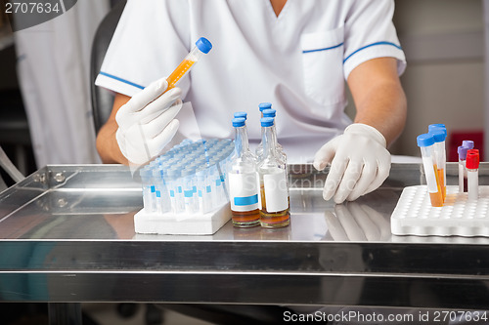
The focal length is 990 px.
Estimate the glass vial at <272, 181>'s real width, not how big it looks in the image. Tell me briefly.
Looks like 0.04 meters.
Longest visible extent of the glass vial at <272, 181>? Tell me briefly.
It's 0.15 meters long.
